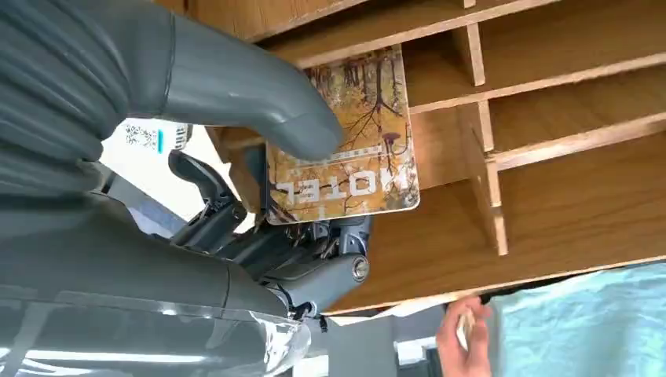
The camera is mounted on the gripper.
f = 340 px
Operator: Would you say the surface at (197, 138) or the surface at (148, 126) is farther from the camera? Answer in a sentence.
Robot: Comparing the surface at (148, 126) and the surface at (197, 138), the more distant object is the surface at (197, 138).
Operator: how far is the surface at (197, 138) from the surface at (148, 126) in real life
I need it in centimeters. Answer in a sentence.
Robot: The Euclidean distance from the surface at (148, 126) to the surface at (197, 138) measures 4.0cm.
